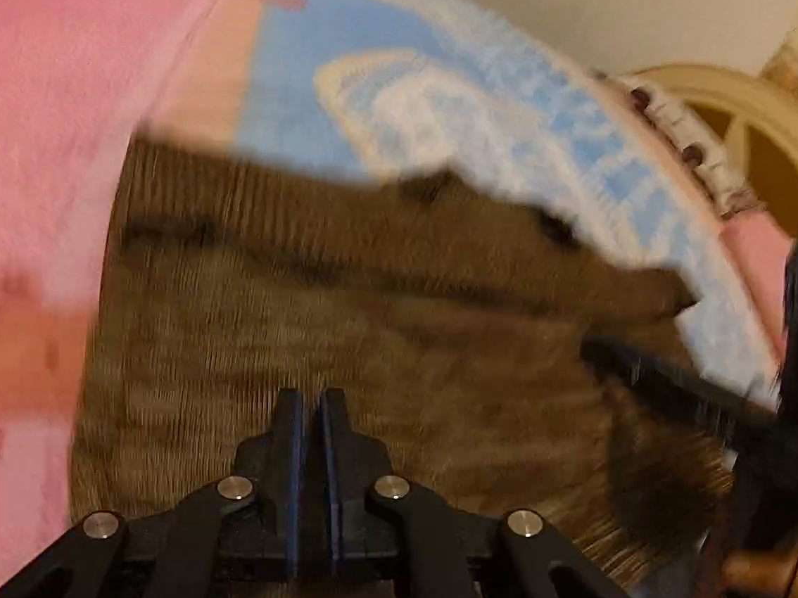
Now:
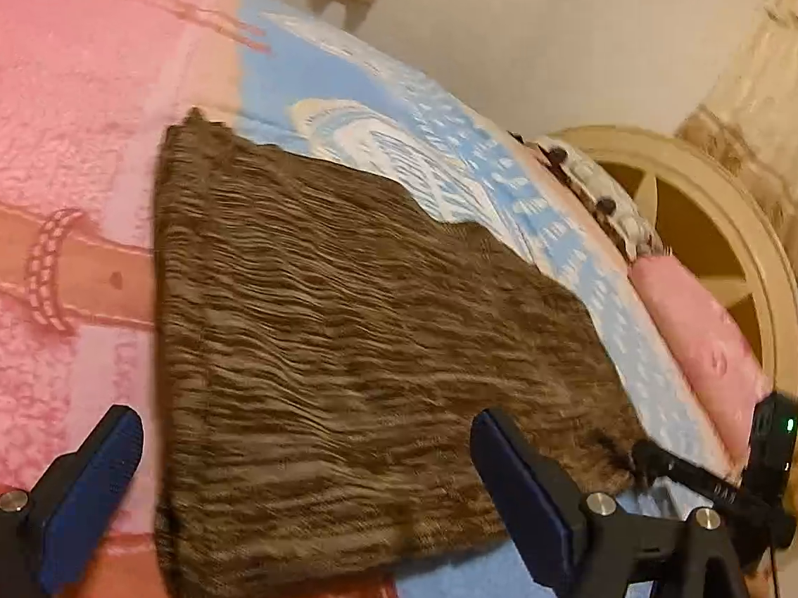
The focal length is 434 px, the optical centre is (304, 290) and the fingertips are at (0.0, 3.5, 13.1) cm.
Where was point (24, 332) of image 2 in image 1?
out of view
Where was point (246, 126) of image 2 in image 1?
[248, 112]
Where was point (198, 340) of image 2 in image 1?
[105, 435]
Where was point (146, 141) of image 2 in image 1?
[111, 159]
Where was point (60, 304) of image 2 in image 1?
out of view
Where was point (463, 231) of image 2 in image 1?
[524, 212]
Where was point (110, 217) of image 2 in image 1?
[54, 272]
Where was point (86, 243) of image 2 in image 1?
[22, 313]
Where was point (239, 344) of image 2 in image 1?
[161, 430]
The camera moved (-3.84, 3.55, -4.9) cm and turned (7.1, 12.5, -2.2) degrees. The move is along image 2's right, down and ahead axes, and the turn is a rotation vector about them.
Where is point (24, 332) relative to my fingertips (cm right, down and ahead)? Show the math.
In image 1: out of view, so can't triangulate
Estimated depth: about 11.1 cm
Right of the camera: about -8.5 cm
Down from the camera: about 1.3 cm
Offset = (right, down, depth) - fingertips = (-8.5, 1.3, 11.1) - (0.0, 3.5, 13.1) = (-8.5, -2.2, -2.0) cm
Is that point where the fingertips would close? no
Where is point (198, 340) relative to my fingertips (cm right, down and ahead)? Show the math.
In image 1: (105, 435)
Lens distortion: too large to triangulate
Estimated depth: about 12.9 cm
Right of the camera = (x - centre x) * depth / focal length = (198 - 304) * 12.9 / 434 = -3.2 cm
Down from the camera = (y - centre y) * depth / focal length = (340 - 290) * 12.9 / 434 = 1.5 cm
Offset = (right, down, depth) - fingertips = (-3.2, 1.5, 12.9) - (0.0, 3.5, 13.1) = (-3.2, -2.0, -0.2) cm
Is that point where the fingertips would close? no
